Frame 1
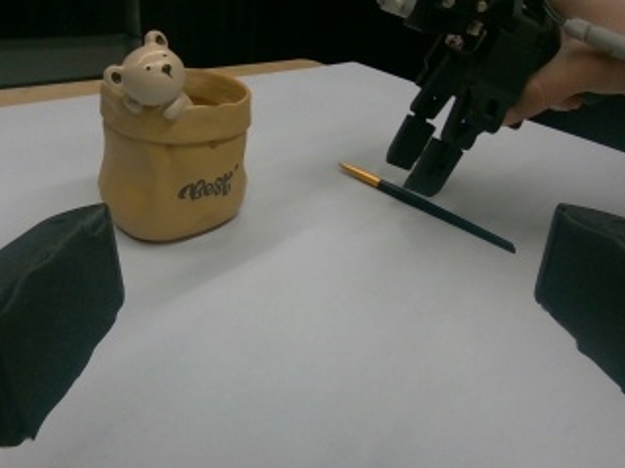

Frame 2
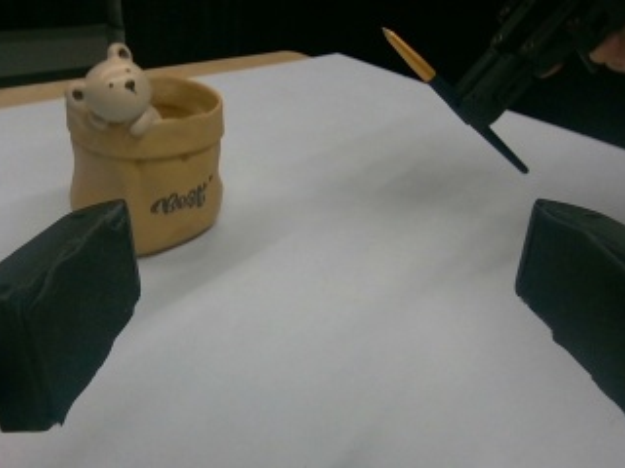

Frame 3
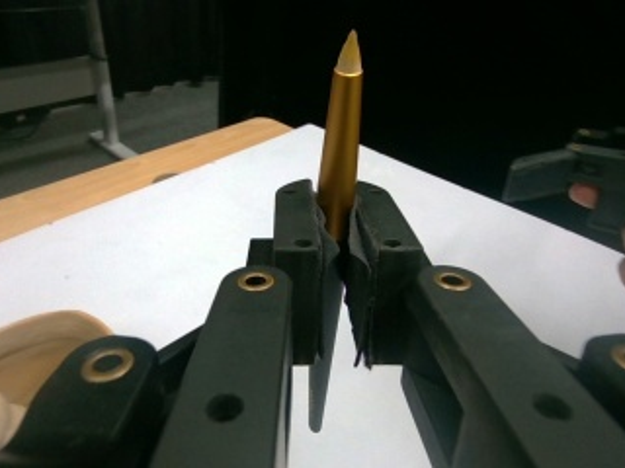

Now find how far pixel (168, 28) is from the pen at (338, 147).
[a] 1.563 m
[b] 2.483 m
b
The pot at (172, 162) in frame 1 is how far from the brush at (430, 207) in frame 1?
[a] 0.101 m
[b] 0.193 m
b
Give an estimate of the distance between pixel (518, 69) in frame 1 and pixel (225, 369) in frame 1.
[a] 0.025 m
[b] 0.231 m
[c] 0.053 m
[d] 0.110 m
b
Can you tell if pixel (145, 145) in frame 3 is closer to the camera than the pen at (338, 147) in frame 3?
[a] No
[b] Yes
a
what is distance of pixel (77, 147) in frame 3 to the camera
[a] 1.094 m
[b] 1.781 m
b
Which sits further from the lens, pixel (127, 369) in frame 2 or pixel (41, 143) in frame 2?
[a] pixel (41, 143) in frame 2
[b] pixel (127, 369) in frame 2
a
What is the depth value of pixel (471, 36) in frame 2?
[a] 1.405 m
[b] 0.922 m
b
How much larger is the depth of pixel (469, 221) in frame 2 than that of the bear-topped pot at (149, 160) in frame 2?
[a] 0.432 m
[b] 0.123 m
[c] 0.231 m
b
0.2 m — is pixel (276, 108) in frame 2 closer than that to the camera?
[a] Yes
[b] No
b
